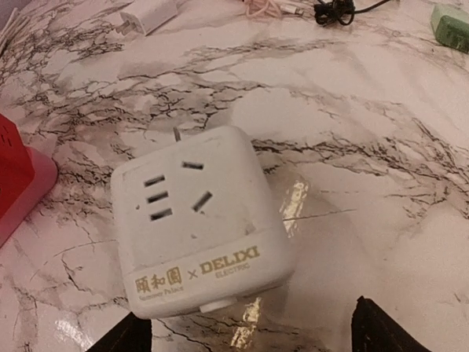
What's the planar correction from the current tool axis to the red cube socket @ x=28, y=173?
13.3 cm to the left, then 3.8 cm up
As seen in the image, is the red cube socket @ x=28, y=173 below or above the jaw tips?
Above
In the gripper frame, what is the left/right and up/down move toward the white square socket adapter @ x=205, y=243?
1.2 cm to the left, then 4.0 cm up
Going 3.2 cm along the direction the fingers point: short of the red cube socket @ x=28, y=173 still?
Yes
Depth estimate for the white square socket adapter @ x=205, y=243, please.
7.5 cm
